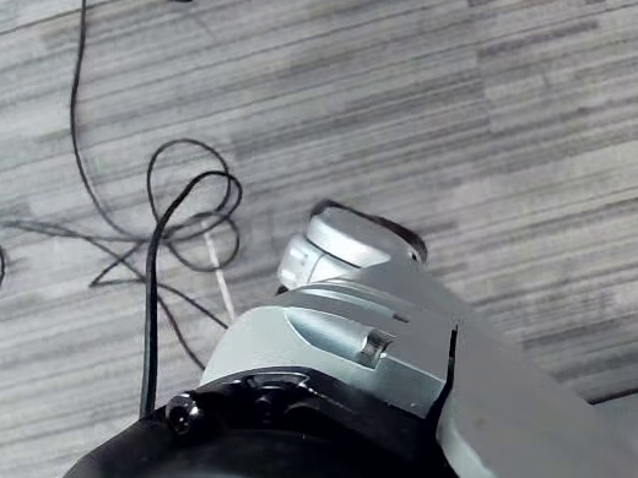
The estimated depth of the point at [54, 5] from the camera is 56.8 cm.
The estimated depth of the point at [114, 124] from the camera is 57.8 cm.
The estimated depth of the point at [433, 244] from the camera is 57.2 cm.
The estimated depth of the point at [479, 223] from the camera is 56.7 cm.
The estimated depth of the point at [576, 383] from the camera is 57.9 cm.
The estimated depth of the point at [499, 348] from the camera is 16.4 cm.
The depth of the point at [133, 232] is 59.3 cm.
